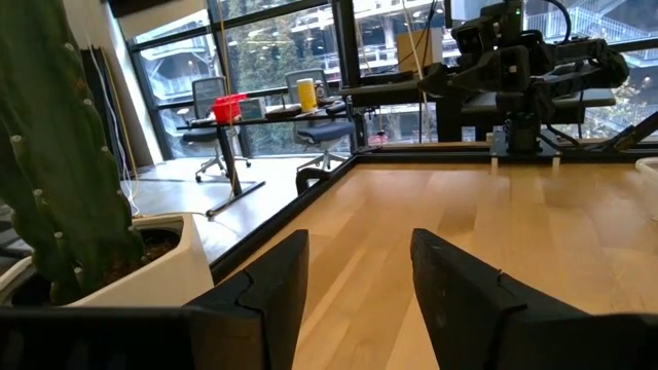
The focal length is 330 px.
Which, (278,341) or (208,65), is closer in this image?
(278,341)

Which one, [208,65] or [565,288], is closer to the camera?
[565,288]

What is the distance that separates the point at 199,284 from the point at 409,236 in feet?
0.960

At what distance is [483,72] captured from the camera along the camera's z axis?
1.617 ft

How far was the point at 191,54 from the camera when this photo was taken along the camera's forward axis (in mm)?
3862

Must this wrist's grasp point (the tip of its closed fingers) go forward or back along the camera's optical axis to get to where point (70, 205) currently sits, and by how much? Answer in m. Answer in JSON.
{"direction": "forward", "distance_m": 0.093}

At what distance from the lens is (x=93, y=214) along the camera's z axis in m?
0.214

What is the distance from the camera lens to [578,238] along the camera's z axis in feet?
1.297

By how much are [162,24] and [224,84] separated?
1073 mm

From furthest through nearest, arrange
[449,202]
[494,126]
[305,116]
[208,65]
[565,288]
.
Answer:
[208,65], [305,116], [494,126], [449,202], [565,288]

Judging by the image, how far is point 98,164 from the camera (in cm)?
21.0

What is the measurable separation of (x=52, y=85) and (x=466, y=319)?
237 millimetres

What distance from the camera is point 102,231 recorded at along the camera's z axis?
0.723 feet

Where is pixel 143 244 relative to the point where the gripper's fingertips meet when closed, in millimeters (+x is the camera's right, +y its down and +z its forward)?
(-148, 22, 132)

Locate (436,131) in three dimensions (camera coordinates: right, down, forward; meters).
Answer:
(0.333, -0.183, 1.062)

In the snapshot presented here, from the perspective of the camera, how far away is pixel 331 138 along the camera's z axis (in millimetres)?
2673

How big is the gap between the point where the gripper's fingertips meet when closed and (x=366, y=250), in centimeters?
33.9

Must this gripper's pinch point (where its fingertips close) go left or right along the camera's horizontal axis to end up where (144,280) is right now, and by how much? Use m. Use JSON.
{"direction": "left", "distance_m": 0.128}

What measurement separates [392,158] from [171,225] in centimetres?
58.6

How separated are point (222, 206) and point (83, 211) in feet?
8.514

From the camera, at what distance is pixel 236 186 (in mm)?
2964

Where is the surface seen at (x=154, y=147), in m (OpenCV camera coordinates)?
(-2.353, -0.540, 4.390)

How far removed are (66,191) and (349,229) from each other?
0.358 meters

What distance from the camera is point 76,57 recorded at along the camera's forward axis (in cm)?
19.2

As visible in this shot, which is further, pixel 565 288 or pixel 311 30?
pixel 311 30

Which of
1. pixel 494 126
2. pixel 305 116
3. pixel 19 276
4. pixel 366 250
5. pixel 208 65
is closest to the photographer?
pixel 19 276

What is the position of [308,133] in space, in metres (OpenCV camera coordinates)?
(-0.184, -0.437, 2.646)
